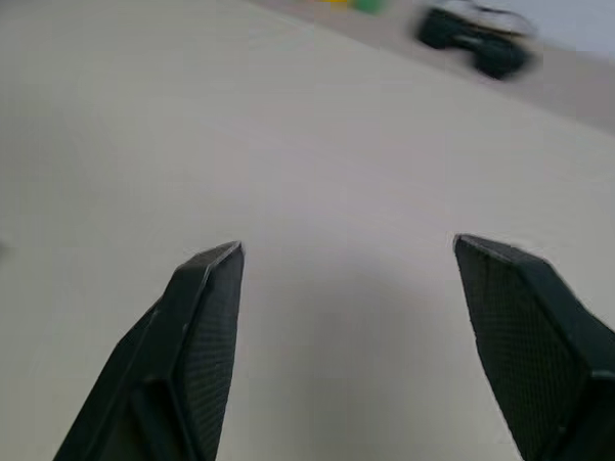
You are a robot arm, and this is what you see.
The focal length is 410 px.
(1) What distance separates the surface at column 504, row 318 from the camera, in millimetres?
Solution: 76 mm
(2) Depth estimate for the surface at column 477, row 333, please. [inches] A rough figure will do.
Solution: 4 in
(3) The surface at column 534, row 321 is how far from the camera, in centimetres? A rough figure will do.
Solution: 7 cm
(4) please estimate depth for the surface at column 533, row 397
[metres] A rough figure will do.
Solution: 0.07 m
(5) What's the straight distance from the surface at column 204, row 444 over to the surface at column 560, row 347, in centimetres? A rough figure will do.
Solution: 6 cm
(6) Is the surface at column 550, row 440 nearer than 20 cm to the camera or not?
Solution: yes
